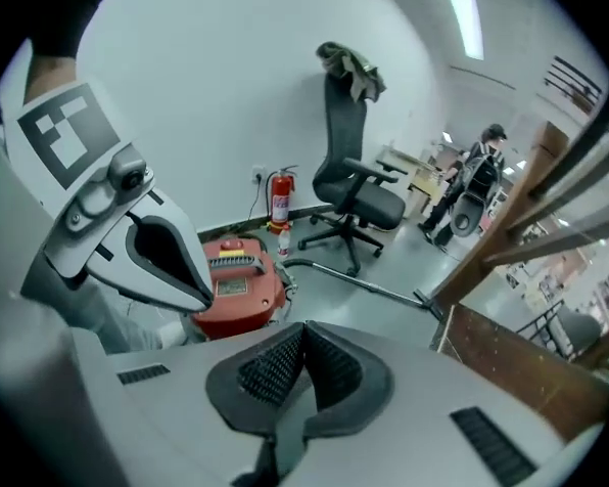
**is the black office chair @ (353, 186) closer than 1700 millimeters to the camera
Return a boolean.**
true

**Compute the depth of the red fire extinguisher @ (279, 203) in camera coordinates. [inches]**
40.5 inches

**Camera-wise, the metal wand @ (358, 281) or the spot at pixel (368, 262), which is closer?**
the metal wand @ (358, 281)

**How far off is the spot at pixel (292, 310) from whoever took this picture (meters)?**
0.743 meters

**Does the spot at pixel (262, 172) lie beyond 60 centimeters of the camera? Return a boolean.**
true

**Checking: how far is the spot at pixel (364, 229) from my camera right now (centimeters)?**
150.6 centimeters

